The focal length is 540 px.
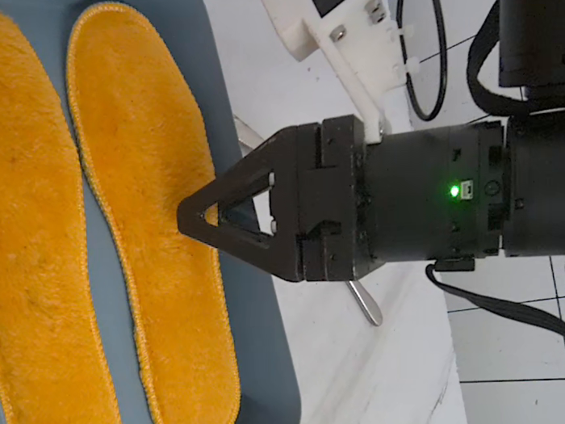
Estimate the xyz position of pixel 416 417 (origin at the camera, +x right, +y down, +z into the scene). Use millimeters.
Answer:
(127, 191, 551)

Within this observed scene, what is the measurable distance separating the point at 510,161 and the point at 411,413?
0.382 meters

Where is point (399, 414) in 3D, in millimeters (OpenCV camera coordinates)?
(108, 181, 526)

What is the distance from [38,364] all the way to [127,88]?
15.2cm

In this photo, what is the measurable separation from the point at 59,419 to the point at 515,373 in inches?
23.12

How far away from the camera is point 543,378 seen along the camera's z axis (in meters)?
0.663

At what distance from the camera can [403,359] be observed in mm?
556

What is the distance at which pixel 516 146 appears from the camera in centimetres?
22.0

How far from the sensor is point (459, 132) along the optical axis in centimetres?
23.0

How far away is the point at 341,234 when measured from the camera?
22.7 centimetres

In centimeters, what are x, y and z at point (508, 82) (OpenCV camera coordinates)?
(7.1, -3.7, 21.4)

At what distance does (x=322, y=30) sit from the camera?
0.264m

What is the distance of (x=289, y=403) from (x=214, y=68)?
19.2cm

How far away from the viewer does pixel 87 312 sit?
0.820ft

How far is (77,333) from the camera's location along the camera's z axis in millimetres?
242

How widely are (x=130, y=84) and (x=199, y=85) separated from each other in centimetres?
4.7

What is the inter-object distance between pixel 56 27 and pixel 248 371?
8.54 inches

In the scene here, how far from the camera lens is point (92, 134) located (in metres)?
0.281
